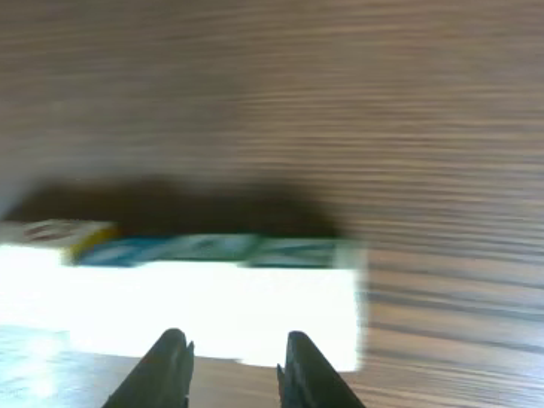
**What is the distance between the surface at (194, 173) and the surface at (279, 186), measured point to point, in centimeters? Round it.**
3

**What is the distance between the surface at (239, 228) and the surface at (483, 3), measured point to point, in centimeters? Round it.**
10

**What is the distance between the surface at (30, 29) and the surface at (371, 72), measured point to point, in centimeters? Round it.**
12

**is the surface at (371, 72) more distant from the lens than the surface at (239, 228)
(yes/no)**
No

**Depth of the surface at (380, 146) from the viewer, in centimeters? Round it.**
15

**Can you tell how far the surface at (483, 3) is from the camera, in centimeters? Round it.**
13

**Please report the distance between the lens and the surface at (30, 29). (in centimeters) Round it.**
17

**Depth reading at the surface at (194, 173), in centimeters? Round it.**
17

